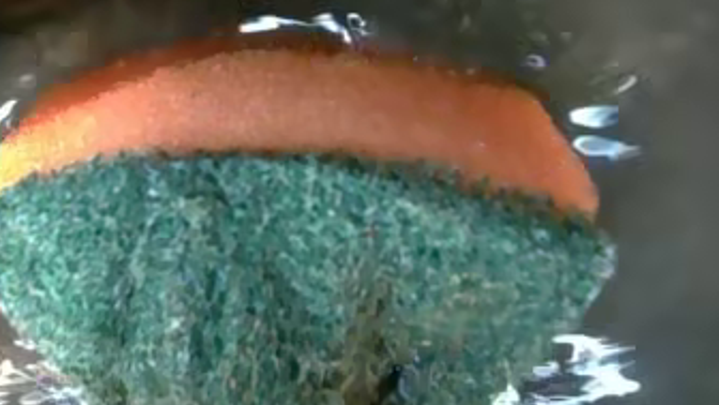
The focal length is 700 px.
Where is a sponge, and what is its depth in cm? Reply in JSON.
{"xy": [292, 273], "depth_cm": 6.5}
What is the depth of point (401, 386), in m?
0.072
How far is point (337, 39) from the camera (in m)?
0.077
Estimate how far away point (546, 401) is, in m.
0.091
